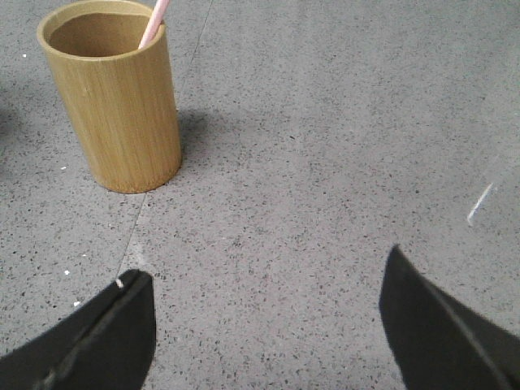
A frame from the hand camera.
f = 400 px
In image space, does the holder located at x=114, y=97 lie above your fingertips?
Yes.
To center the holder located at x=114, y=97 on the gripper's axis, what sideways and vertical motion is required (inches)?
The gripper should go 3.9 inches left and 1.2 inches up.
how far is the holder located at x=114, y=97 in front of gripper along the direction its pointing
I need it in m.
Around 0.176 metres forward.
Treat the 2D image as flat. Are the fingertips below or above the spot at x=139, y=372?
In the 2D image, the fingertips are above the spot at x=139, y=372.
